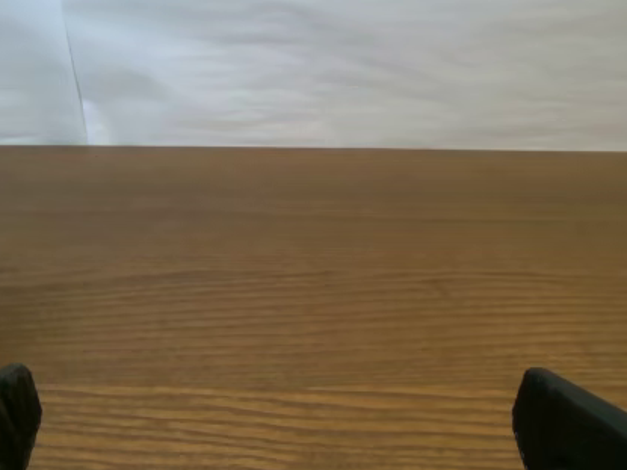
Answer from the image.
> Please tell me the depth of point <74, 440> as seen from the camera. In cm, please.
26.9 centimetres
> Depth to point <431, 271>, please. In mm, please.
430 millimetres
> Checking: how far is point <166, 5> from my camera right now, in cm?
53.5 centimetres
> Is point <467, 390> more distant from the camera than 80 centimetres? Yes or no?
no
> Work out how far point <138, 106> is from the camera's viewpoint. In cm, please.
59.5 centimetres
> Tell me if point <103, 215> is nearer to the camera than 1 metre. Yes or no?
yes
